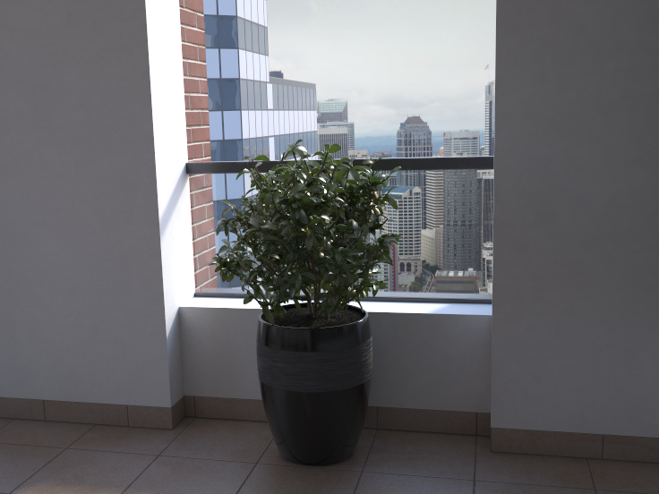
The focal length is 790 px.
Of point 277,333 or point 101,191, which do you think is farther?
point 101,191

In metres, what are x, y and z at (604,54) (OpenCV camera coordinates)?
(0.93, -0.65, 2.75)

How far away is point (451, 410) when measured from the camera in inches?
126

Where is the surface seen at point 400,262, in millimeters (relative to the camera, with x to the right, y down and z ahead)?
(297, 66, 3351)

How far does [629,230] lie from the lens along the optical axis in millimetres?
2823

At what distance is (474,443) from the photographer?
3.13 meters

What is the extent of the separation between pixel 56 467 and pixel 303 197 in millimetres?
1436

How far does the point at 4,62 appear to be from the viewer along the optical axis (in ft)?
10.4

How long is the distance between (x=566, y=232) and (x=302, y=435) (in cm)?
119

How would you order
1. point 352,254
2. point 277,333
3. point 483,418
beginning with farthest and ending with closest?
point 483,418
point 277,333
point 352,254

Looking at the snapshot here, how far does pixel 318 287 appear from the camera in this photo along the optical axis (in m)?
3.02

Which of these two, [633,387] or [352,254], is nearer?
[352,254]

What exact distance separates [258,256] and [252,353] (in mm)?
739

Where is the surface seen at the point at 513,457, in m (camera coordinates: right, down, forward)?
(0.69, 0.79, 3.00)

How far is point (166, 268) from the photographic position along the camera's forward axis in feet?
10.6

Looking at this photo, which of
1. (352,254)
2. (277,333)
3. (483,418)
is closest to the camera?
(352,254)

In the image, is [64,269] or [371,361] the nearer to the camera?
[371,361]

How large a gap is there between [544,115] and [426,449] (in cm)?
132

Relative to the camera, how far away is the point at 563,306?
291 cm

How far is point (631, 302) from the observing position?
2861 millimetres

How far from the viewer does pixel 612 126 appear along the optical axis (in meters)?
2.78

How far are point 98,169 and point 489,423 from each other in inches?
73.6

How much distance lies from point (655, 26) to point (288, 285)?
4.89ft
